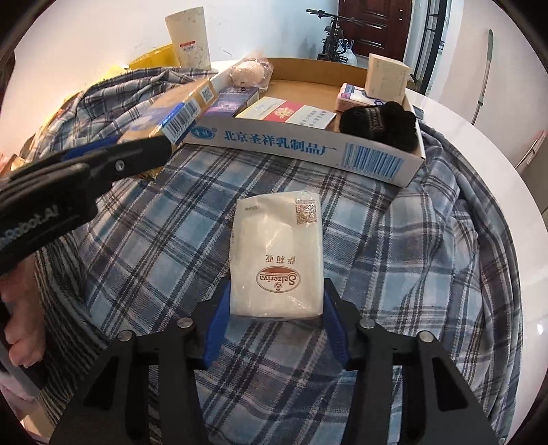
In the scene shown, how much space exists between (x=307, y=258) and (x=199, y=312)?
2.42 inches

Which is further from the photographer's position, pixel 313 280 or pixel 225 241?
pixel 225 241

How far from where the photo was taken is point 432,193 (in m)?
0.13

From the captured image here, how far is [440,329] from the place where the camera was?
0.10 m

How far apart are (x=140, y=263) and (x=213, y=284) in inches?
2.63

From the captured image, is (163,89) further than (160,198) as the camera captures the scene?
Yes

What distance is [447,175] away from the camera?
142 millimetres

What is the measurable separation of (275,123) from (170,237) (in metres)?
0.12

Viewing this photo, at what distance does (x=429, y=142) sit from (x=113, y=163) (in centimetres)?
27.4

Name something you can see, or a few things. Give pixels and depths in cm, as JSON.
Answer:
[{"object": "white tissue pack", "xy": [279, 253], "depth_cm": 11.5}, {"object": "tray", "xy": [308, 151], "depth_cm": 16.3}, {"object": "carton", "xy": [171, 113], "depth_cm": 10.6}]

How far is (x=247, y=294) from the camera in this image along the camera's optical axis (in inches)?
4.31

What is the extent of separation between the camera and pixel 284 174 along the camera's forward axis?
0.17 meters

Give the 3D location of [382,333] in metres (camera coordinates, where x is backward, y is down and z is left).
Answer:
(-0.067, 0.041, -0.043)

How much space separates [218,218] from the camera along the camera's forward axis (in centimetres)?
15.7

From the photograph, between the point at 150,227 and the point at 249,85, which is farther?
the point at 249,85

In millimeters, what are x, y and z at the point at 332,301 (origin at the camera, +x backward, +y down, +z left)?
(-95, 35, -29)

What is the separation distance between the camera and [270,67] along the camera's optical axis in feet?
0.77

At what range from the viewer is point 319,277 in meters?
0.11
